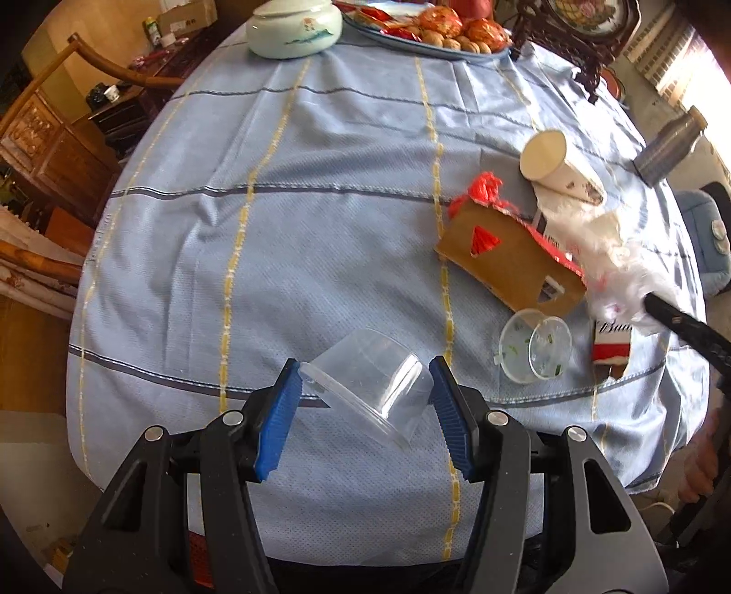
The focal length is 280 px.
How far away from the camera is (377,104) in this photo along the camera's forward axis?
256 mm

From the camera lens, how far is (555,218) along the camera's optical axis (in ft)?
0.670

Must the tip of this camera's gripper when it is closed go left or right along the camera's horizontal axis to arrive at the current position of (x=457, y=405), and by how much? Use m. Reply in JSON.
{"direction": "right", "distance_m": 0.031}

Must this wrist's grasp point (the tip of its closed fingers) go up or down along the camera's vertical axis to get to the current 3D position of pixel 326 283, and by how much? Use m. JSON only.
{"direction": "up", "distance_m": 0.042}

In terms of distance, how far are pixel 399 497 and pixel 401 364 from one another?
0.375 ft

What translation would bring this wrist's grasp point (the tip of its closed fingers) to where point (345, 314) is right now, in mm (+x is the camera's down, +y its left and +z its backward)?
(-20, 13, -59)

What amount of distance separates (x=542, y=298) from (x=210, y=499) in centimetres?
22.3

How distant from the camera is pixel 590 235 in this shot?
0.568 feet

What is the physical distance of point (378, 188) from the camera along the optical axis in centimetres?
22.1

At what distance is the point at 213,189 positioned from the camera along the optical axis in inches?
8.26

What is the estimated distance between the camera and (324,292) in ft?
0.632

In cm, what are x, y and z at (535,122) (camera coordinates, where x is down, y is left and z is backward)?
(-23.2, -23.2, -27.9)

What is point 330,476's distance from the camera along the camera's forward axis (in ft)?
0.503

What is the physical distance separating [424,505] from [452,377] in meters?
0.122

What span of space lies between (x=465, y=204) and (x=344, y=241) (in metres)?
0.092

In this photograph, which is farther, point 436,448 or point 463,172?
point 463,172

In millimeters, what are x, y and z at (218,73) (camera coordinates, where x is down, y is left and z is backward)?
(-311, 209, -265)

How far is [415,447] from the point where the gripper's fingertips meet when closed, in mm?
83

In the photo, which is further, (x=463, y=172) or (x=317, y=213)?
(x=463, y=172)

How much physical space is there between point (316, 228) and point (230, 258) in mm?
71

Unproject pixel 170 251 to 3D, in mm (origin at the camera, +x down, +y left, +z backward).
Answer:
(-35, 162, -191)

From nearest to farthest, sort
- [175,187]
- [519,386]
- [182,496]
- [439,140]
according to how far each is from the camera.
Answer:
[182,496] → [519,386] → [175,187] → [439,140]

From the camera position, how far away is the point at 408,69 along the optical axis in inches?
11.38

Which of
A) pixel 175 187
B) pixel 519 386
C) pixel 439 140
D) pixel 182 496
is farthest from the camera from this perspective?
pixel 439 140

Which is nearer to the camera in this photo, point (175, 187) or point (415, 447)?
point (415, 447)

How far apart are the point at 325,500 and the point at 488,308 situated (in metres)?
0.179

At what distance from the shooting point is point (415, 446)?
0.165 meters
